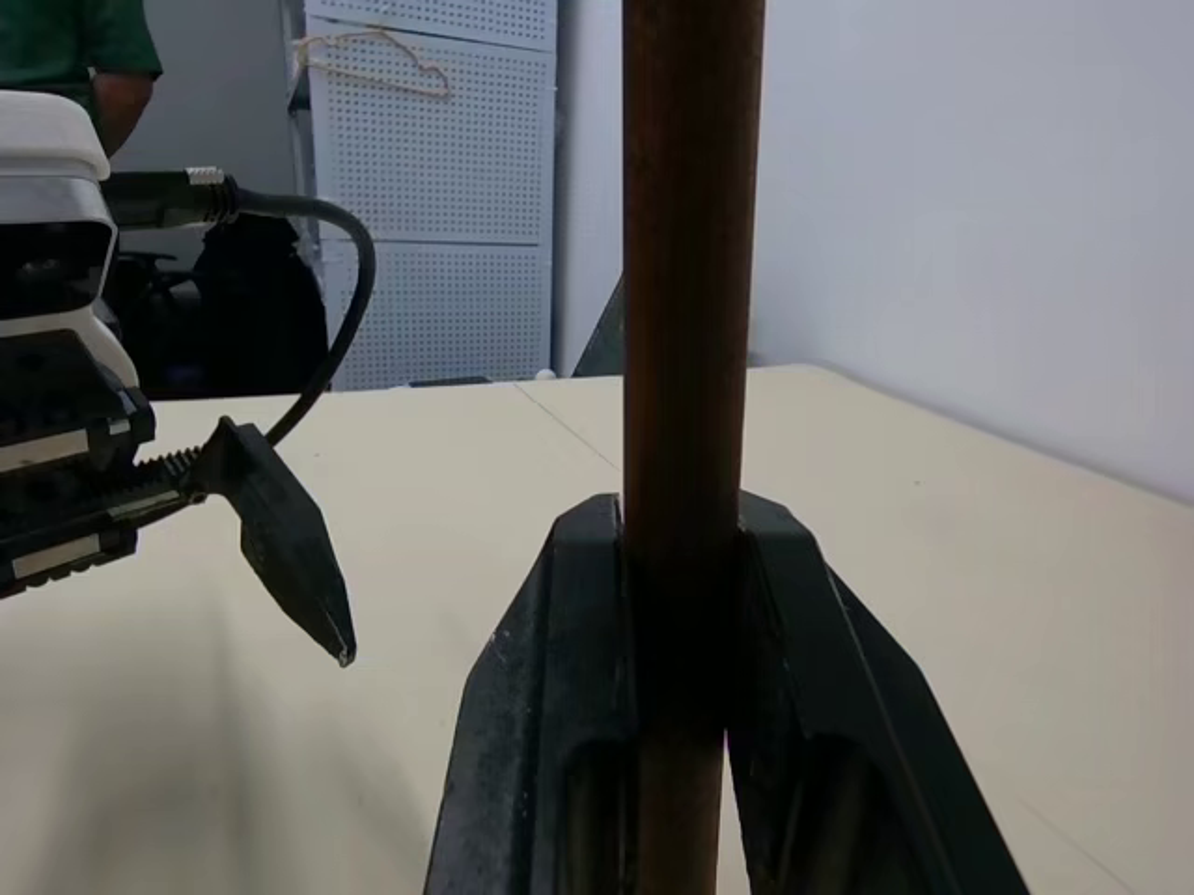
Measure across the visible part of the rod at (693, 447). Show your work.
Real size ≈ 1.1 cm
Edge pixels: (625, 447), (741, 447)
Size in pixels = 741 − 625 = 116 px
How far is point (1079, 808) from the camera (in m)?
0.262
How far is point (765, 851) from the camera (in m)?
0.066
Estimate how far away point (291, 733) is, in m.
0.267
